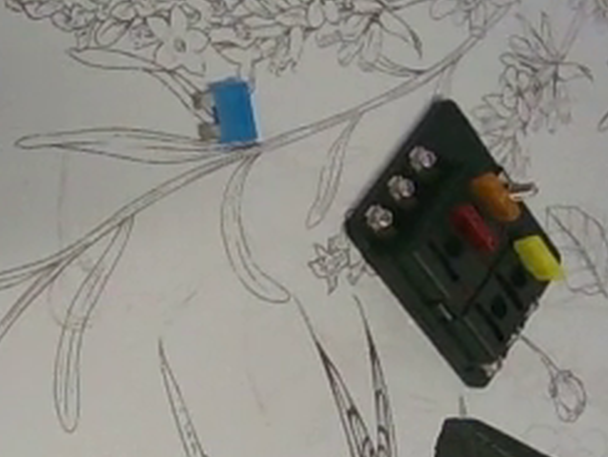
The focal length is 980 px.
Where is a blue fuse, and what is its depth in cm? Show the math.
Pixel: (229, 93)
Endpoints: (225, 80), (237, 143)
Size in the image = √((237 - 225)² + (143 - 80)²) = 64 px
Real size ≈ 2.0 cm
Distance = focal length × real size / size in the image = 980 × 2.0 / 64 = 30.6 cm
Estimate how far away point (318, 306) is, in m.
0.328
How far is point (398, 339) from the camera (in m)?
0.346
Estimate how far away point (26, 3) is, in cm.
27.7
